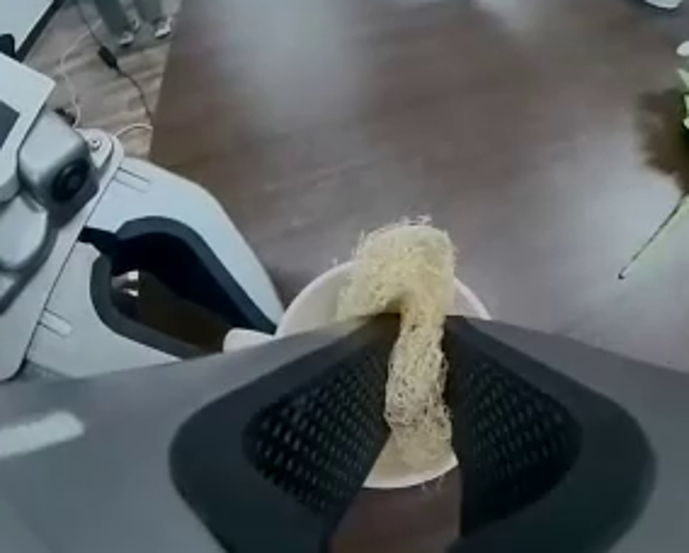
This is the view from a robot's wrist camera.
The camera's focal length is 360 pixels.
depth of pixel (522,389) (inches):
2.9
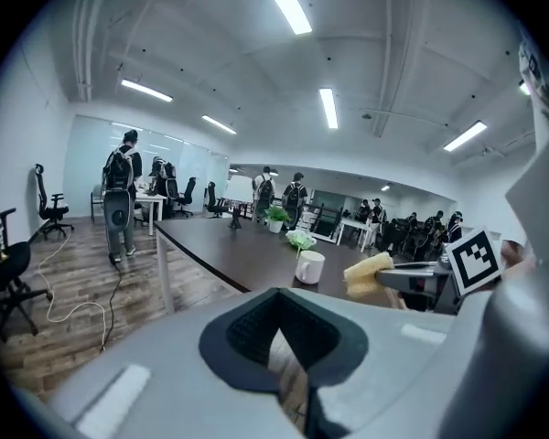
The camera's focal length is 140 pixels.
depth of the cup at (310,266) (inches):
16.2
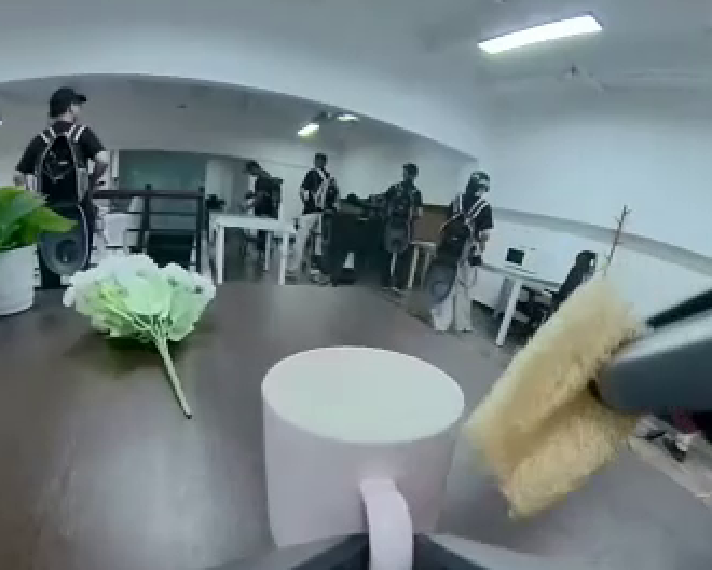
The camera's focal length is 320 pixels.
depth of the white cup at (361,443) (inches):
3.9
